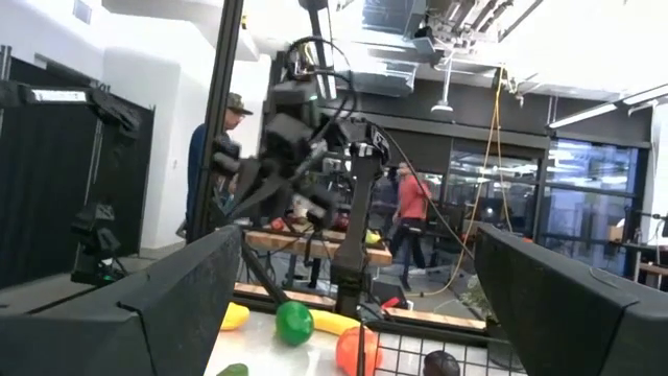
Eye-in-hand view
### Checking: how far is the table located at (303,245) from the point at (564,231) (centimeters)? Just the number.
441.3

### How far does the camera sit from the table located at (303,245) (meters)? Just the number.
1.772

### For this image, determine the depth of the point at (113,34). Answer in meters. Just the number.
3.902

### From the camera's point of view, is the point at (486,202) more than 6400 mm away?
no

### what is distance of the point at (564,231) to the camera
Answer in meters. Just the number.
4.629

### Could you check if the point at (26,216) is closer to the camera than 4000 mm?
yes

